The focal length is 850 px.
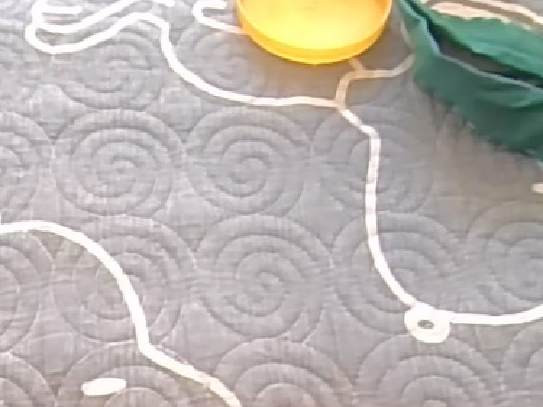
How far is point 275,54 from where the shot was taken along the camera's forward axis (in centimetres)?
45.2

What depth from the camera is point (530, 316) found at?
0.391 meters

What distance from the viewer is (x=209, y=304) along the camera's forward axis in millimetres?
378

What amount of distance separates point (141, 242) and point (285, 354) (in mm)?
83

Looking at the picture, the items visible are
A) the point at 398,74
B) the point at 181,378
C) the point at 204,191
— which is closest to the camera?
the point at 181,378

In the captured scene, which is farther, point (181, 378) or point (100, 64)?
point (100, 64)

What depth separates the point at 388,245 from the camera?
407 millimetres

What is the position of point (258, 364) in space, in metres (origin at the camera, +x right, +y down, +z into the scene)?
(-0.006, 0.069, 0.368)

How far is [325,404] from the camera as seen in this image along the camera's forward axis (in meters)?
0.366

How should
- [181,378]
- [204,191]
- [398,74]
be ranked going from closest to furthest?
[181,378] < [204,191] < [398,74]

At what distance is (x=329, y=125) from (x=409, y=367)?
130mm

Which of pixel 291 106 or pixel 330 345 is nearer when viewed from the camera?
pixel 330 345

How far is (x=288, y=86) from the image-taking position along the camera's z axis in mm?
444

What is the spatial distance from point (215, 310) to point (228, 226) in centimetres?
4.3

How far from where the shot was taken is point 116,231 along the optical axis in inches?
15.38

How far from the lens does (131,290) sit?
0.378m

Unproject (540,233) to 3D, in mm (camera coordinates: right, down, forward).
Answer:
(128, 14, 413)

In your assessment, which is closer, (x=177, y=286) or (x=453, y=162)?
(x=177, y=286)

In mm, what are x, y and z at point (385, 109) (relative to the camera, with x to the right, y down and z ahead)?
(59, -49, 443)

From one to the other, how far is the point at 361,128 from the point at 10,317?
196mm

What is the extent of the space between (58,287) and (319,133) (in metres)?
0.151

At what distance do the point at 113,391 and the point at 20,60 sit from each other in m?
0.183

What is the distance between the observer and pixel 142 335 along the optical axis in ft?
1.206
